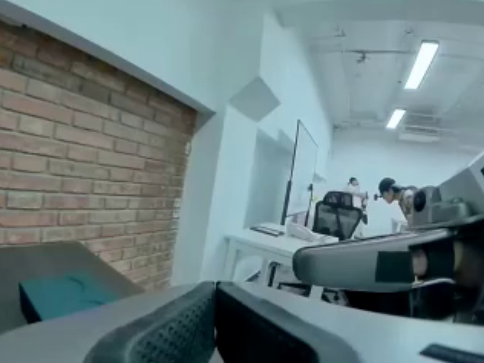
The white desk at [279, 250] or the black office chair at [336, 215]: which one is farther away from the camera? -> Comparing the white desk at [279, 250] with the black office chair at [336, 215], the object at greater depth is the black office chair.
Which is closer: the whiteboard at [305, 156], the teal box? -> The whiteboard at [305, 156] and the teal box differ in depth, and the closer of them is the teal box.
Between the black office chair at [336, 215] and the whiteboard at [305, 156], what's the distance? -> Measured point to point, the black office chair at [336, 215] and the whiteboard at [305, 156] are 0.753 meters apart.
